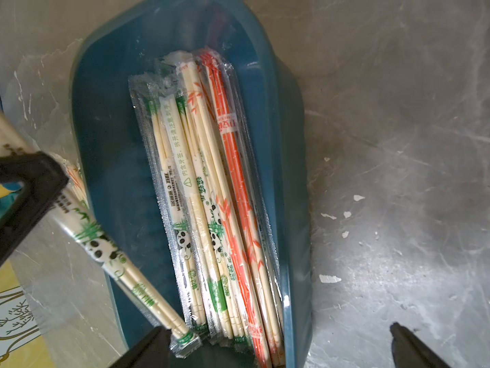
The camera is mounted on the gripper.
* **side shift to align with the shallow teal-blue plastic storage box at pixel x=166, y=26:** 6.2 centimetres left.
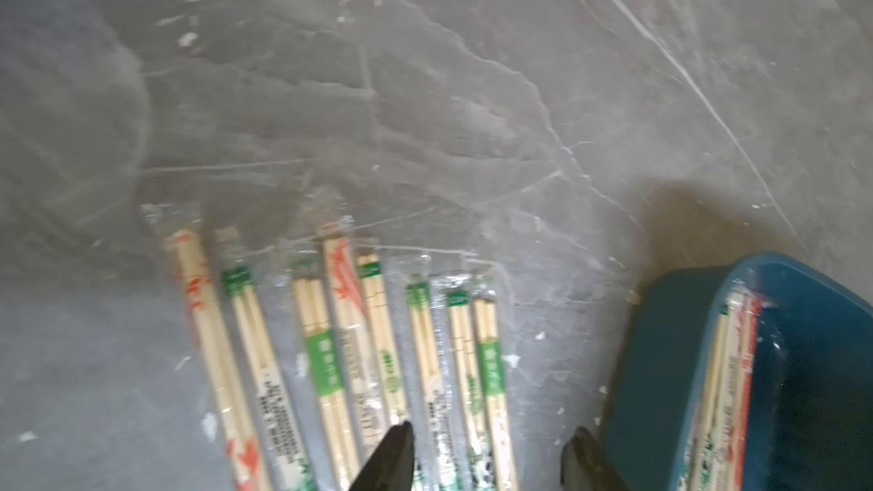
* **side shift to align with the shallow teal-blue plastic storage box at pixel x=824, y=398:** 22.9 centimetres right.
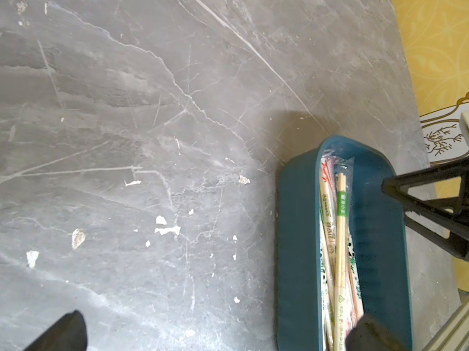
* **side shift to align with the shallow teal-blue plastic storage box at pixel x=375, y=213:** 20.5 centimetres right.
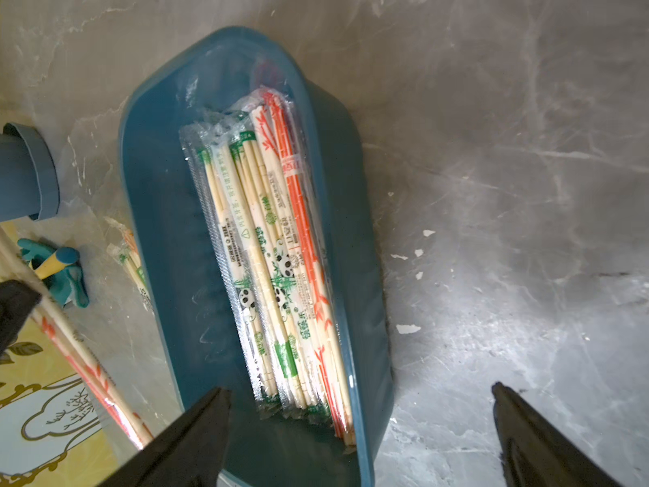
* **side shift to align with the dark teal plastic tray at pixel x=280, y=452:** 5.1 centimetres left.
